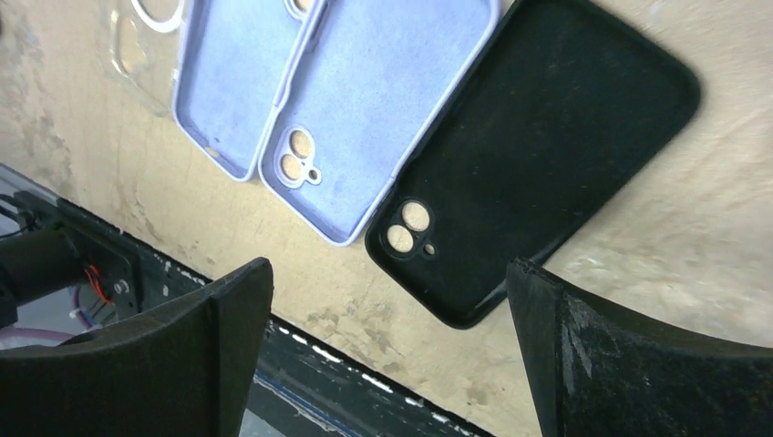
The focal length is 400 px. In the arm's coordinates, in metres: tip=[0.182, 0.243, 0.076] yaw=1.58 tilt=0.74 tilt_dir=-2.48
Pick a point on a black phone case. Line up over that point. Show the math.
Black phone case: pixel (575, 99)
Where the gripper would land: (448, 221)
Gap right in the image ~ 0.052 m
Gap up in the image ~ 0.060 m
Image right, in the arm's axes = (cos(yaw), sin(yaw)) = (cos(1.58), sin(1.58)) = (-0.009, 1.000)
Image up, in the arm's axes = (-sin(yaw), cos(yaw)) = (-1.000, -0.009)
Move = gap right * image right + gap up * image up = 0.052 * (-0.009, 1.000) + 0.060 * (-1.000, -0.009) = (-0.060, 0.051) m
New position = tip + move = (0.182, 0.243) + (-0.060, 0.051) = (0.122, 0.294) m
Distance to move = sqrt((-0.060)**2 + 0.051**2) = 0.079 m
Lined up before moving (within 0.02 m)? 0.079 >= 0.02, so no
